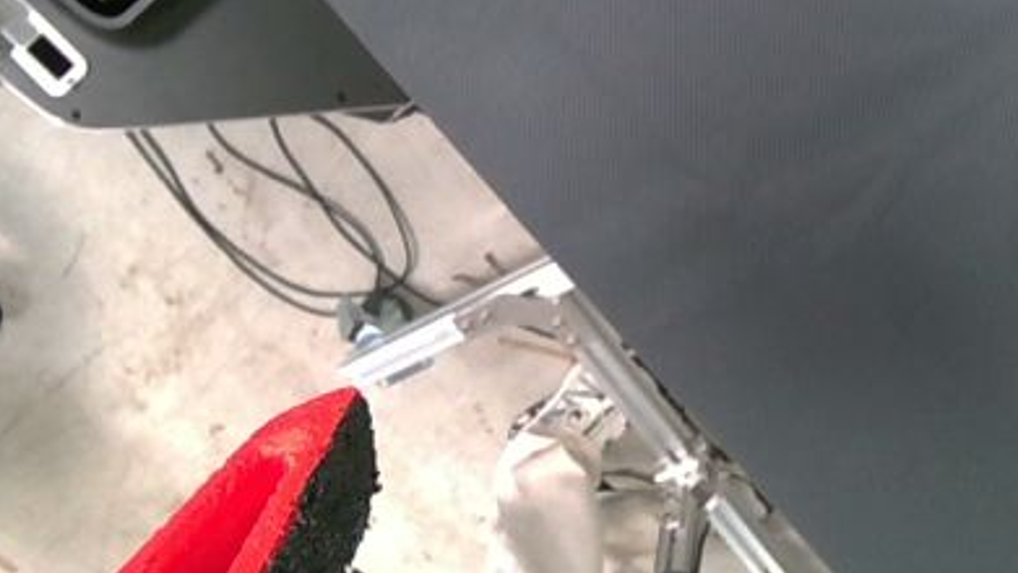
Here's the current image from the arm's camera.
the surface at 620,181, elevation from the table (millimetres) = 0
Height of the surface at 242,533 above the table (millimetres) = 167
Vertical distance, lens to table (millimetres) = 219
